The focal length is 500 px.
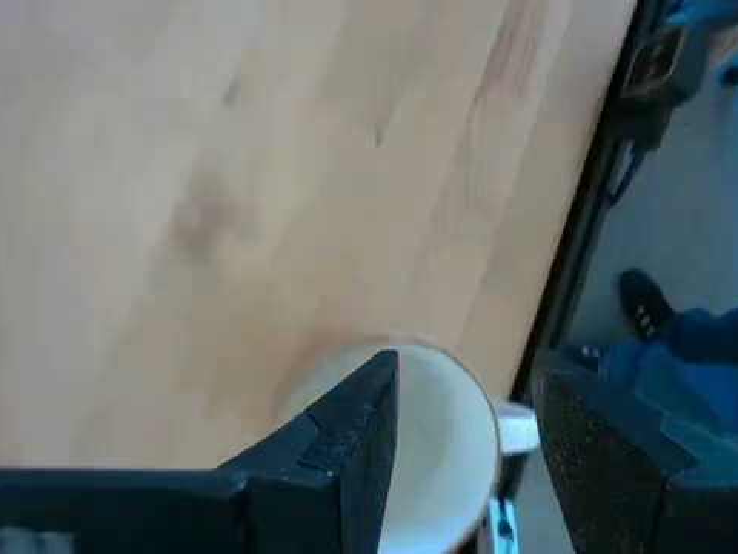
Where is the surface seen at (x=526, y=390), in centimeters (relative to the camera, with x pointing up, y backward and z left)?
(-7.9, -33.7, -11.0)

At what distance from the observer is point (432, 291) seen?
1.075 ft

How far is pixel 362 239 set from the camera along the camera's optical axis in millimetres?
317

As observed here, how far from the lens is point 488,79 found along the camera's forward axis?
1.113 feet

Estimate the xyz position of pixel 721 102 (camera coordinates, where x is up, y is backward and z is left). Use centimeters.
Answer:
(54.8, -144.9, -110.4)

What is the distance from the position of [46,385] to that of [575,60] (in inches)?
15.62

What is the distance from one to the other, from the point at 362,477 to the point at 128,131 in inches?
10.96

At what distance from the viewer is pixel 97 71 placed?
0.287 m

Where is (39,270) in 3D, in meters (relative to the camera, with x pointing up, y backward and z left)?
(0.004, -0.279, 0.173)

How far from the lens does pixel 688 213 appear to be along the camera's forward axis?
140.8cm

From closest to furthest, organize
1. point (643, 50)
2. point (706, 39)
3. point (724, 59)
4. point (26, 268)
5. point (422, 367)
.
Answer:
point (422, 367)
point (26, 268)
point (706, 39)
point (643, 50)
point (724, 59)

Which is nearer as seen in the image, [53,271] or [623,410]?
[623,410]

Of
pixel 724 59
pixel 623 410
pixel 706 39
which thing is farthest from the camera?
pixel 724 59

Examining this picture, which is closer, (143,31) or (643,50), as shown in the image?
(143,31)

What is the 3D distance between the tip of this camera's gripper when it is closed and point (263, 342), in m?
0.213

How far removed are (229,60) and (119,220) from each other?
112 mm

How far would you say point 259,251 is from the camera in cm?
30.3

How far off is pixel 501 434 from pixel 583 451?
6.25 inches

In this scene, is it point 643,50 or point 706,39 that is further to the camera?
point 643,50

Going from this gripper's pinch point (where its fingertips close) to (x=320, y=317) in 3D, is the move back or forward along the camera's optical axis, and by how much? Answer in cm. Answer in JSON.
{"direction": "forward", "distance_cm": 20.3}

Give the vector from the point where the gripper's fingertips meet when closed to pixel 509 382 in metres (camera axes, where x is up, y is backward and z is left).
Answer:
(-0.054, -0.232, -0.078)

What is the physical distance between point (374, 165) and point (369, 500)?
0.875ft

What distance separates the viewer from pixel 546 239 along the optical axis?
1.142 ft

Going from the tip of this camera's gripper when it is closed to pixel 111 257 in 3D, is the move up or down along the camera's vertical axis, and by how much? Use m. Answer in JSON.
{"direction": "up", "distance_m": 0.031}

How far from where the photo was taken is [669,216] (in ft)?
4.562

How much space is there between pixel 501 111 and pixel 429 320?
155 millimetres

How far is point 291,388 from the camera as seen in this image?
1.003 ft
